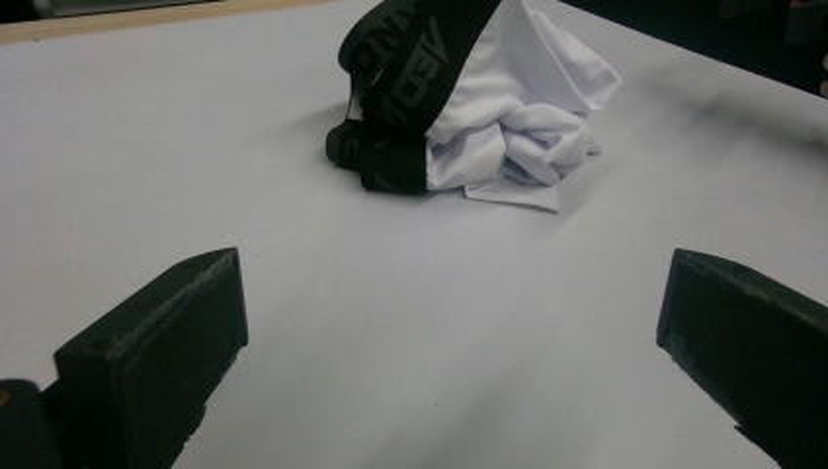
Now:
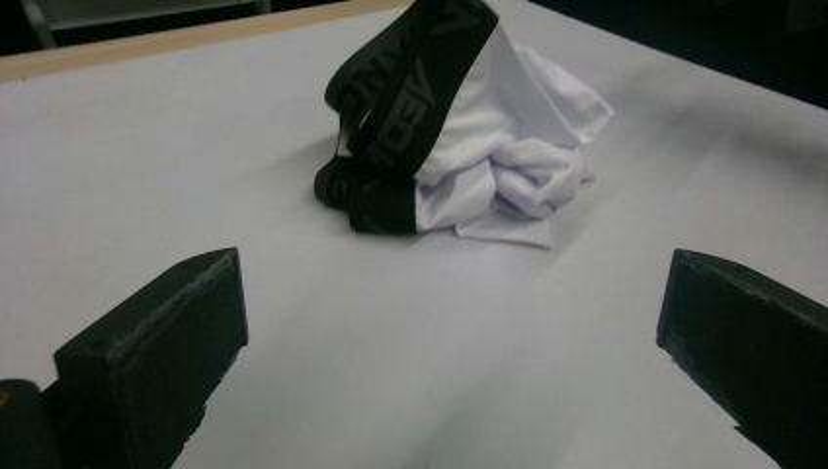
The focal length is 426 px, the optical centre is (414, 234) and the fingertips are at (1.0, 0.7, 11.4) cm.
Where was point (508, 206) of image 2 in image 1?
[517, 171]
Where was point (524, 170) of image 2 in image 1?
[533, 134]
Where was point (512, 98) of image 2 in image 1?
[523, 64]
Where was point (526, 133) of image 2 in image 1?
[535, 100]
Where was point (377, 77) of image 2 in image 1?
[391, 35]
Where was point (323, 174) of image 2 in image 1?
[334, 134]
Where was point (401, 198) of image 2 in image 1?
[412, 156]
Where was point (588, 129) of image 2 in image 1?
[597, 98]
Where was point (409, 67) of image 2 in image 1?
[423, 25]
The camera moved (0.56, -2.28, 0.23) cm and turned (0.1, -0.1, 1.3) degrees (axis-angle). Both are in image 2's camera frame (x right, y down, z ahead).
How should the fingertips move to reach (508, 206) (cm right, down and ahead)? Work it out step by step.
Match in image 1: (517, 171)
Lens distortion: small
Without the rotation = (517, 171) rotated by (-0.1, 0.1, -1.3) degrees = (516, 169)
Parallax in y = 169 − 206 = -37 px
Pixels from centre = 169 − 234 = -65 px
Depth = (focal length × move down − pixels from centre × move ahead) ÷ parallax = (426 × (-2.28) − (-65) × 0.23) ÷ (-37) = (-971.28 − (-14.95)) ÷ (-37) = -956.33 ÷ (-37) = 25.8 cm
Right of the camera = (x − centre x) × depth ÷ focal length = (508 − 414) × 25.8 ÷ 426 = 5.7 cm
Down from the camera = (y − centre y) × depth ÷ focal length = (206 − 234) × 25.8 ÷ 426 = -1.7 cm
Offset = (right, down, depth) − fingertips = (5.7, -1.7, 25.8) − (1.0, 0.7, 11.4) = (4.7, -2.4, 14.4) cm
If I closed now, would that point be between the fingertips? no
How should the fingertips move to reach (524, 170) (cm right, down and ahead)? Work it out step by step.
Match in image 1: (533, 134)
Lens distortion: small
Without the rotation = (533, 134) rotated by (-0.1, 0.1, -1.3) degrees = (531, 132)
Parallax in y = 132 − 170 = -38 px
Pixels from centre = 132 − 234 = -102 px
Depth = (focal length × move down − pixels from centre × move ahead) ÷ parallax = (426 × (-2.28) − (-102) × 0.23) ÷ (-38) = (-971.28 − (-23.46)) ÷ (-38) = -947.82 ÷ (-38) = 24.9 cm
Right of the camera = (x − centre x) × depth ÷ focal length = (524 − 414) × 24.9 ÷ 426 = 6.4 cm
Down from the camera = (y − centre y) × depth ÷ focal length = (170 − 234) × 24.9 ÷ 426 = -3.7 cm
Offset = (right, down, depth) − fingertips = (6.4, -3.7, 24.9) − (1.0, 0.7, 11.4) = (5.4, -4.4, 13.5) cm
If I closed now, would that point be between the fingertips? no
